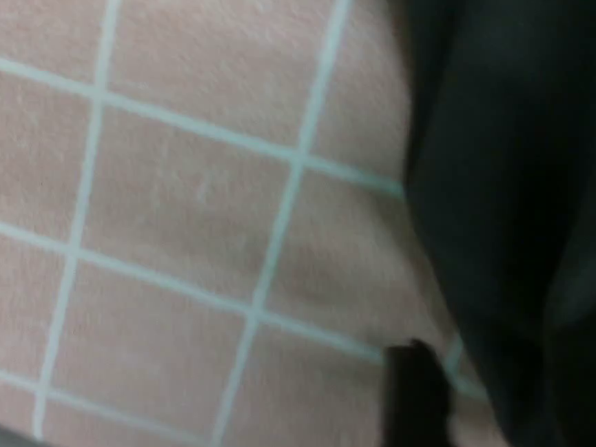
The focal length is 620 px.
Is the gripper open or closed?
It can't be told from this photo, because only a blurry dark tip that may be part of the gripper is in view.
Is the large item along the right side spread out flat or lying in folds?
It is lying in loose folds.
Please compare the spot at pixel (x=49, y=28) and the spot at pixel (x=86, y=341) and say which is nearer to the camera.
The spot at pixel (x=49, y=28) is closer to the camera.
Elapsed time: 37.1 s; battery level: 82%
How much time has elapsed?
The elapsed time is 37.1 s.
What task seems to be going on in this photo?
The gripper seems to be handling or moving a piece of black cloth-like material.
